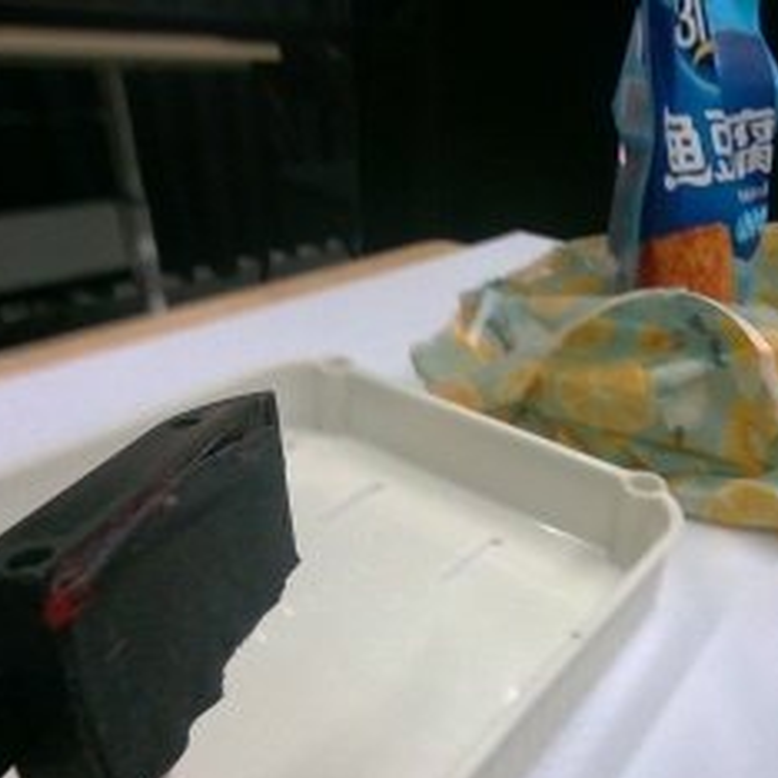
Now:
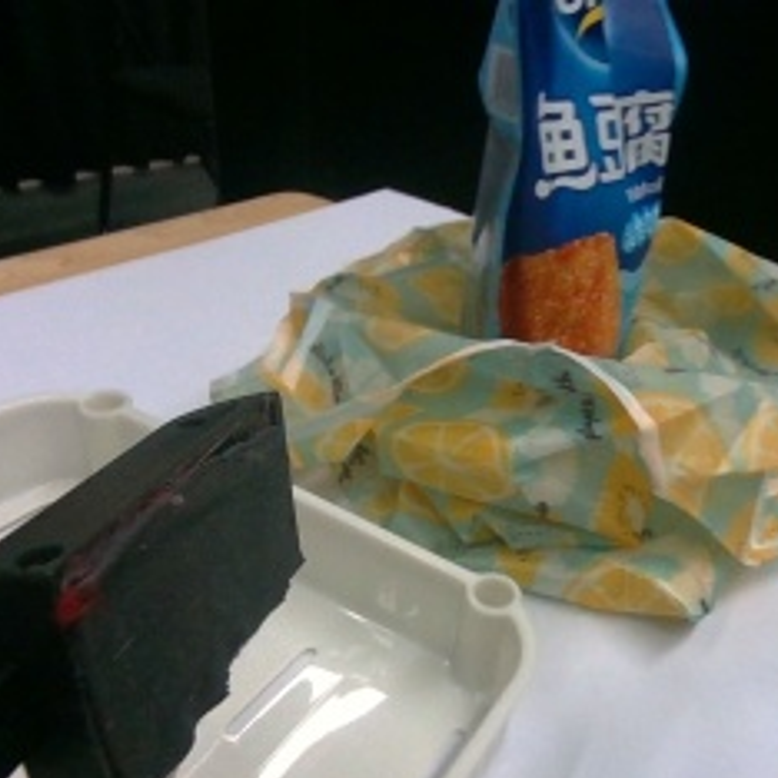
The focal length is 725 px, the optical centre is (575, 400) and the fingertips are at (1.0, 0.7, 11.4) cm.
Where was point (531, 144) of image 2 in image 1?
[660, 146]
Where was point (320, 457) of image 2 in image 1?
[499, 397]
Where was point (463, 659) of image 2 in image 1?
[619, 545]
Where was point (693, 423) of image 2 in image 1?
out of view
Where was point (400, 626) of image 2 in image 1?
[565, 525]
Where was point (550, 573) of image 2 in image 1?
[686, 492]
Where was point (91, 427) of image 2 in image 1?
[326, 382]
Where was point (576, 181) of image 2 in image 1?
[696, 179]
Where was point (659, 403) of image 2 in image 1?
[775, 335]
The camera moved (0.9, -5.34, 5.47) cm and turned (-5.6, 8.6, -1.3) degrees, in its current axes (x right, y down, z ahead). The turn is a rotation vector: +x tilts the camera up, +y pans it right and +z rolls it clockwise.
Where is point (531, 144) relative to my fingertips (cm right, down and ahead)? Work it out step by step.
Same point in image 1: (660, 146)
Lens distortion: small
With the camera's turn undone = (660, 146) rotated by (5.6, -8.6, 1.3) degrees = (559, 66)
Shift in y = 66 − 144 = -78 px
Pixels from centre = 66 − 400 = -334 px
Depth = (focal length × move down − pixels from centre × move ahead) ÷ shift = (725 × (-5.34) − (-334) × 5.47) ÷ (-78) = (-3871.5 − (-1826.98)) ÷ (-78) = -2044.52 ÷ (-78) = 26.2 cm
Right of the camera = (x − centre x) × depth ÷ focal length = (531 − 575) × 26.2 ÷ 725 = -1.6 cm
Down from the camera = (y − centre y) × depth ÷ focal length = (144 − 400) × 26.2 ÷ 725 = -9.3 cm
From the fingertips = (right, down, depth) − fingertips = (-1.6, -9.3, 26.2) − (1.0, 0.7, 11.4) = (-2.6, -10.0, 14.8) cm
If I closed now, would that point be between the fingertips? no
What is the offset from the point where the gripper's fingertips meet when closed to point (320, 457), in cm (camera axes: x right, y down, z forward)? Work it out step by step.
Same point in image 1: (499, 397)
Lens distortion: small
With the camera's turn undone = (499, 397) rotated by (5.6, -8.6, 1.3) degrees = (386, 322)
Shift in y = 322 − 457 = -135 px
Pixels from centre = 322 − 400 = -78 px
Depth = (focal length × move down − pixels from centre × move ahead) ÷ shift = (725 × (-5.34) − (-78) × 5.47) ÷ (-135) = (-3871.5 − (-426.66)) ÷ (-135) = -3444.84 ÷ (-135) = 25.5 cm
Right of the camera = (x − centre x) × depth ÷ focal length = (320 − 575) × 25.5 ÷ 725 = -9.0 cm
Down from the camera = (y − centre y) × depth ÷ focal length = (457 − 400) × 25.5 ÷ 725 = 2.0 cm
From the fingertips = (right, down, depth) − fingertips = (-9.0, 2.0, 25.5) − (1.0, 0.7, 11.4) = (-10.0, 1.3, 14.1) cm
If I closed now, would that point be between the fingertips? no
